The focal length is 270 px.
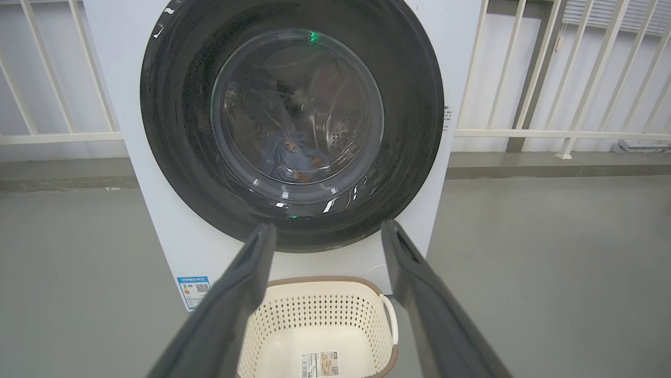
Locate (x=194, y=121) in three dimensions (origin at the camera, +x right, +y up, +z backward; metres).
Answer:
(-0.220, 0.106, -0.405)

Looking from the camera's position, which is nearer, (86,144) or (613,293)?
(613,293)

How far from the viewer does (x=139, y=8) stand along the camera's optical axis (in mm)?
333

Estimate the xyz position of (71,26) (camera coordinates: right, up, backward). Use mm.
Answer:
(-970, 598, -886)

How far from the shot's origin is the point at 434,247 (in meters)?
0.84

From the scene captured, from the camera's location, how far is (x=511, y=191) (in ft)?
3.94

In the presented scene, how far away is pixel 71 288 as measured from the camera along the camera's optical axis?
67.3 centimetres

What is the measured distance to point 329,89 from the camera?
17.49 inches

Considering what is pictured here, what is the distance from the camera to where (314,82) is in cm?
43.9

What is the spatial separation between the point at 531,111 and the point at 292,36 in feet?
5.00

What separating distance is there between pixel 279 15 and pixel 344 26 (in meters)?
0.09

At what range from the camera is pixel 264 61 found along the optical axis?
1.341 feet

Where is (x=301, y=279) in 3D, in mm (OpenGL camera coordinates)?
(-72, -191, -560)

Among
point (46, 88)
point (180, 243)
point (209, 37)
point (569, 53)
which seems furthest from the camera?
point (569, 53)

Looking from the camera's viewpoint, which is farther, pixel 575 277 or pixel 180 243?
pixel 575 277

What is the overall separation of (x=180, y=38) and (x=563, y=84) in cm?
174.3

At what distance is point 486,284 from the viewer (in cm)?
70.6

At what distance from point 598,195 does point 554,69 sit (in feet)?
2.20

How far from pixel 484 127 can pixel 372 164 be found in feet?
3.93

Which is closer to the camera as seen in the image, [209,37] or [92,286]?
[209,37]

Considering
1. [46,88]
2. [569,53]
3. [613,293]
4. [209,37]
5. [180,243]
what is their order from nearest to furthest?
[209,37], [180,243], [613,293], [46,88], [569,53]

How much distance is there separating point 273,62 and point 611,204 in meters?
1.50

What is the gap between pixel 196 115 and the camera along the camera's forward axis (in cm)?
40.4
